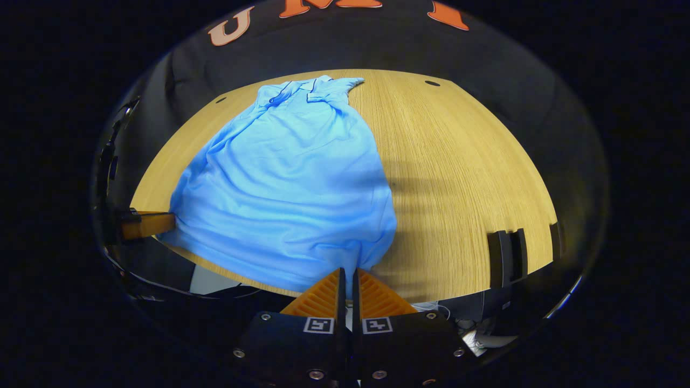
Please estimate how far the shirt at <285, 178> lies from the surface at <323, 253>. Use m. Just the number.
0.100
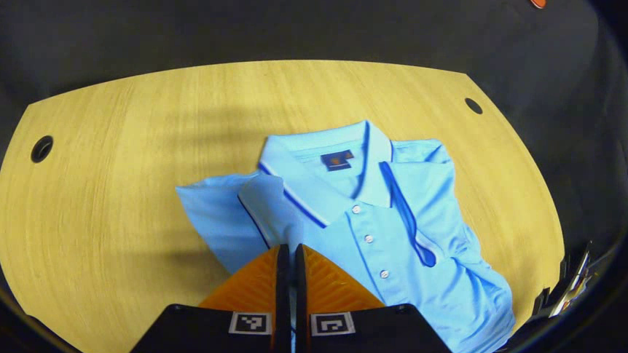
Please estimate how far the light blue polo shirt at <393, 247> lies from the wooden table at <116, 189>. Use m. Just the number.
0.313
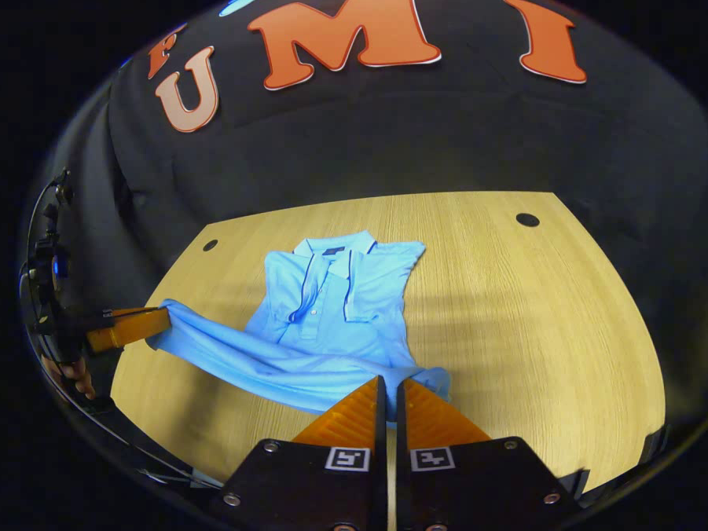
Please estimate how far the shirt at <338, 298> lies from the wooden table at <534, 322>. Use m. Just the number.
0.282
